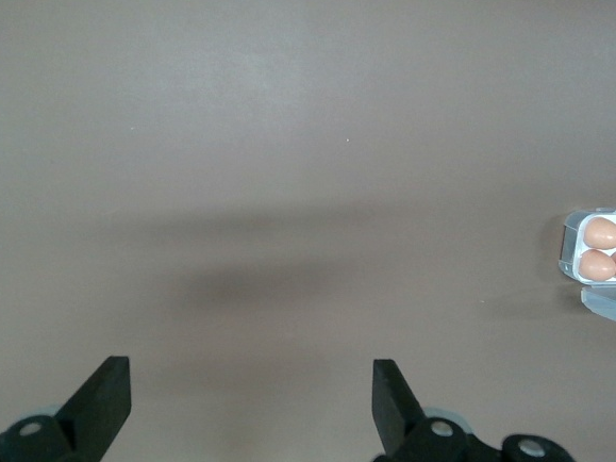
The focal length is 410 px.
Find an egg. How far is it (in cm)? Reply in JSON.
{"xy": [600, 230], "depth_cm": 54.3}
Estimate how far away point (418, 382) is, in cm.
61.1
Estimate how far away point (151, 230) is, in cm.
54.7
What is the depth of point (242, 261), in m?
0.56
